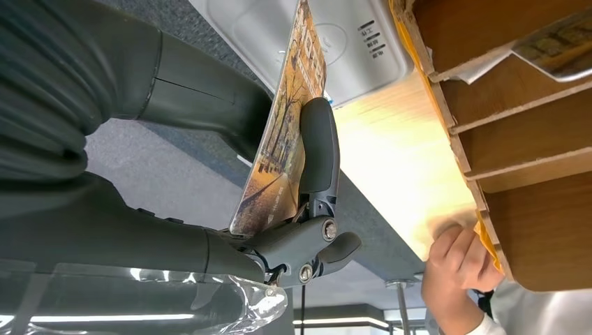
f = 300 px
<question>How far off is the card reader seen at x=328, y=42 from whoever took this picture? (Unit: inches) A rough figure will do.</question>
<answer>I'd estimate 7 inches.</answer>
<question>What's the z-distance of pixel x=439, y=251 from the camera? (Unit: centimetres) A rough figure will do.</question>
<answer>Roughly 44 centimetres from the viewpoint.</answer>
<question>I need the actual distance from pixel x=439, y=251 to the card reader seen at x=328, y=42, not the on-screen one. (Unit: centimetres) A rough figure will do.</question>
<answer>roughly 38 centimetres</answer>
